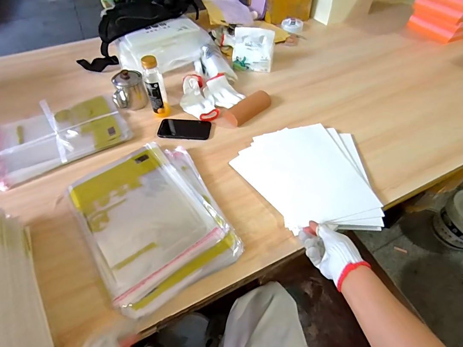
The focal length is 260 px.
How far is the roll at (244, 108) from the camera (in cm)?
78.3
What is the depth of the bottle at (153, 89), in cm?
74.4
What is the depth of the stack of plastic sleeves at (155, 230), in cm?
58.2
